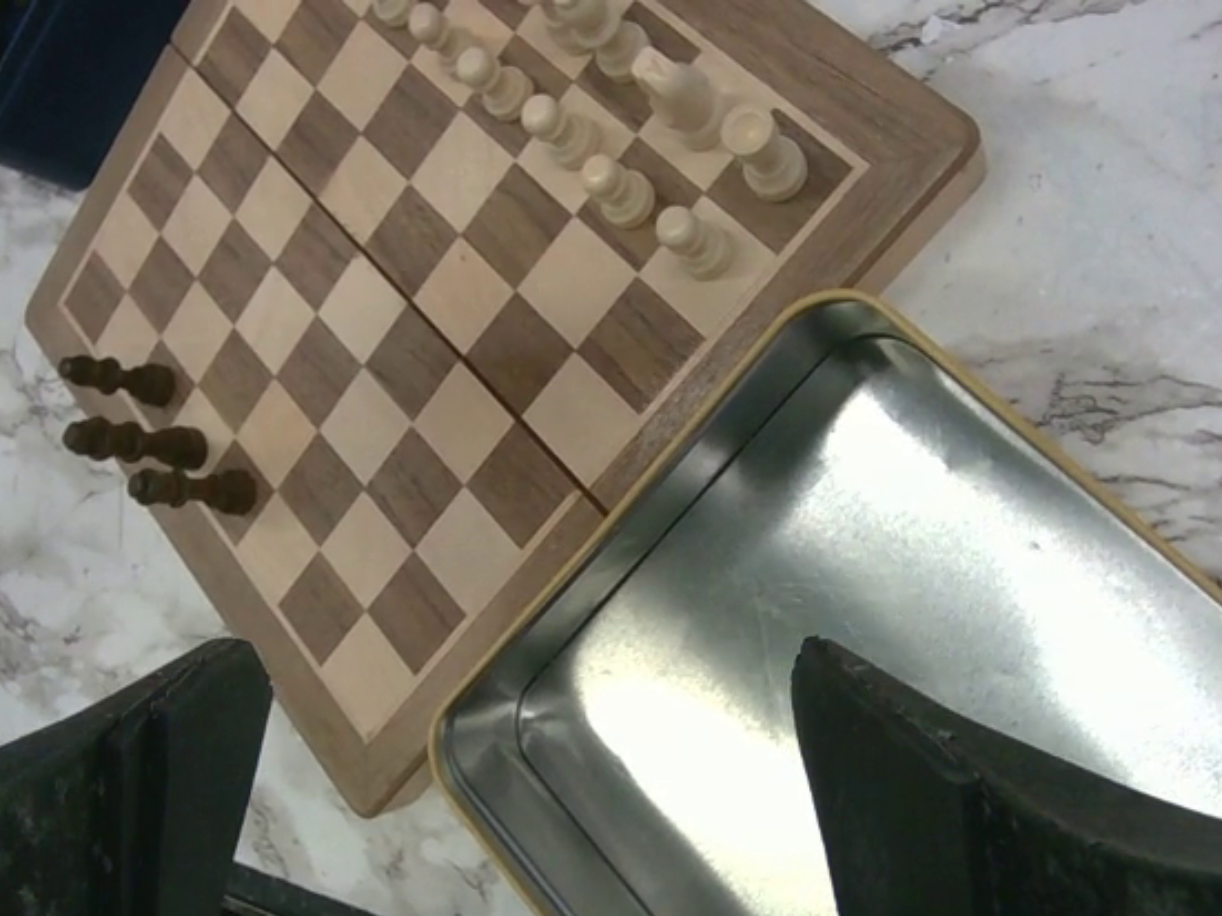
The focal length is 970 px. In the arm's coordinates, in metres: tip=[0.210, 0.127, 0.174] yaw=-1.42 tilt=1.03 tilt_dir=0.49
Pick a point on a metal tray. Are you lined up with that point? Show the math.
Metal tray: pixel (861, 515)
Going straight down, the gripper lands at: (803, 633)
Error right in the picture: about 0.018 m
Error up in the picture: about 0.035 m
Picture right, in the arm's axes = (cos(yaw), sin(yaw)) = (cos(-1.42), sin(-1.42)) = (0.150, -0.989)
Picture up, in the arm's axes = (-sin(yaw), cos(yaw)) = (0.989, 0.150)
Move = error right * picture right + error up * picture up = 0.018 * (0.150, -0.989) + 0.035 * (0.989, 0.150) = (0.037, -0.013) m
Goal = tip + move = (0.210, 0.127) + (0.037, -0.013) = (0.247, 0.114) m
Length of the move = sqrt(0.037^2 + (-0.013)^2) = 0.039 m
Lined up (within 0.02 m)? 0.039 >= 0.02, so no
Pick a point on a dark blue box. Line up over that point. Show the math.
Dark blue box: pixel (32, 112)
Going straight down, the gripper lands at: (803, 633)
Error right in the picture: about -0.311 m
Error up in the picture: about 0.221 m
Picture right, in the arm's axes = (cos(yaw), sin(yaw)) = (cos(-1.42), sin(-1.42)) = (0.150, -0.989)
Picture up, in the arm's axes = (-sin(yaw), cos(yaw)) = (0.989, 0.150)
Move = error right * picture right + error up * picture up = -0.311 * (0.150, -0.989) + 0.221 * (0.989, 0.150) = (0.172, 0.341) m
Goal = tip + move = (0.210, 0.127) + (0.172, 0.341) = (0.382, 0.468) m
Length of the move = sqrt(0.172^2 + 0.341^2) = 0.382 m
Lined up already (within 0.02 m)? 0.382 >= 0.02, so no
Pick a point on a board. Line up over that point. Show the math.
Board: pixel (451, 353)
Going straight down, the gripper lands at: (803, 633)
Error right in the picture: about -0.107 m
Error up in the picture: about 0.093 m
Picture right, in the arm's axes = (cos(yaw), sin(yaw)) = (cos(-1.42), sin(-1.42)) = (0.150, -0.989)
Picture up, in the arm's axes = (-sin(yaw), cos(yaw)) = (0.989, 0.150)
Move = error right * picture right + error up * picture up = -0.107 * (0.150, -0.989) + 0.093 * (0.989, 0.150) = (0.076, 0.120) m
Goal = tip + move = (0.210, 0.127) + (0.076, 0.120) = (0.286, 0.247) m
Length of the move = sqrt(0.076^2 + 0.120^2) = 0.142 m
Lined up already (within 0.02 m)? 0.142 >= 0.02, so no
